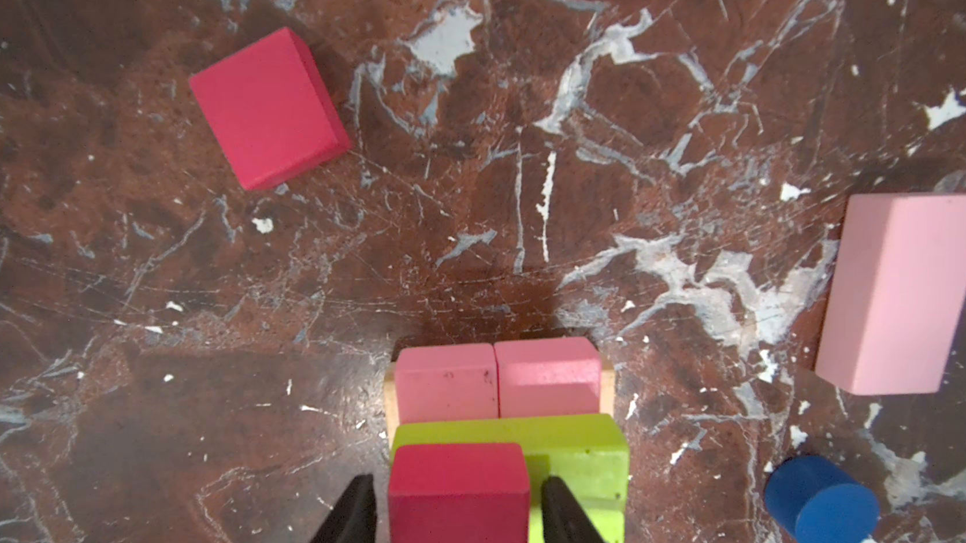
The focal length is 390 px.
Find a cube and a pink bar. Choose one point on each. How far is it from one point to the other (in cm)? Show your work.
Cube: at (263, 97), depth ≈ 10.4 cm
Pink bar: at (910, 244), depth ≈ 11.6 cm
Gap across the image ≈ 19.1 cm
Depth gap = 11.6 - 10.4 = 1.2 cm
Distance = √(gap across the image² + depth gap²) = √(19.1² + 1.2²) = 19.1 cm
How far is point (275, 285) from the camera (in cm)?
13.2
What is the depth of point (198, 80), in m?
0.103
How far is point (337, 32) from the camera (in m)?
0.114
